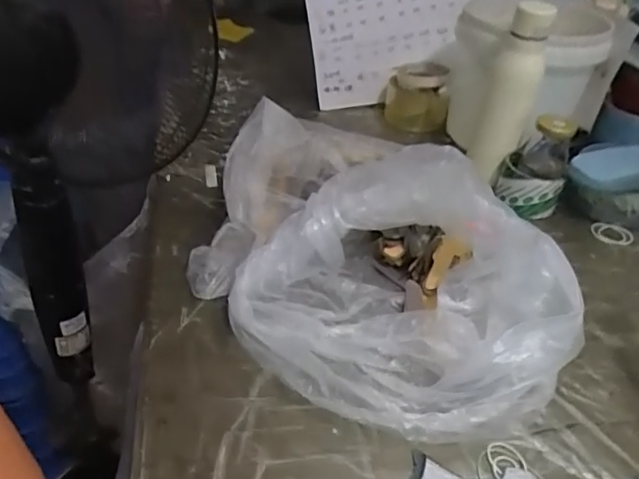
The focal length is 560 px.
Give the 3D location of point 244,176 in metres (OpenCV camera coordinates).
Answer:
(-0.083, -0.070, 0.612)

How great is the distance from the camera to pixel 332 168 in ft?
2.067

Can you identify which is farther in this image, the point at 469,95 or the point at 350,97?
the point at 350,97

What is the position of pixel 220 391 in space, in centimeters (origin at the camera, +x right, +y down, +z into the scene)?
(-8.5, 13.1, 47.9)

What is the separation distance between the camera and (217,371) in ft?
1.623

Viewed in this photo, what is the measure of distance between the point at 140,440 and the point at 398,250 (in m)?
0.327

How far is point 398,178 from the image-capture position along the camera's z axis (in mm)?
559

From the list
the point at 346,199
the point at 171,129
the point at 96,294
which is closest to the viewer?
the point at 346,199

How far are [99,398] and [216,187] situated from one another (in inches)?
15.67

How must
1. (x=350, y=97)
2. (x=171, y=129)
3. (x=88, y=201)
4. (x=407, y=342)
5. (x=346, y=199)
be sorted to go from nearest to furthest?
(x=407, y=342) → (x=346, y=199) → (x=171, y=129) → (x=350, y=97) → (x=88, y=201)

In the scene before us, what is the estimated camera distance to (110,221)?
3.548ft

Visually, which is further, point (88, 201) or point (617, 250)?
point (88, 201)

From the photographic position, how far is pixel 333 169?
0.629 meters

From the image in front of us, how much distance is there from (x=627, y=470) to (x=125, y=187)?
857 mm

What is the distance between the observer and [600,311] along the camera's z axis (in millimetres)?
609

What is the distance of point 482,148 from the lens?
0.831 m

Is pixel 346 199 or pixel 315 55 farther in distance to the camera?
pixel 315 55

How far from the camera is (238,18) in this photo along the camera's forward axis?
125.0 cm

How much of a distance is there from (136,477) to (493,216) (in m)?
0.360

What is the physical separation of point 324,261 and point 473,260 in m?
0.147

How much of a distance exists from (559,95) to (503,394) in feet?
1.563

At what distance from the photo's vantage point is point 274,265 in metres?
0.544

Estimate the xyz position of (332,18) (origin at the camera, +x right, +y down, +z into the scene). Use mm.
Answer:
(22, -365, 919)
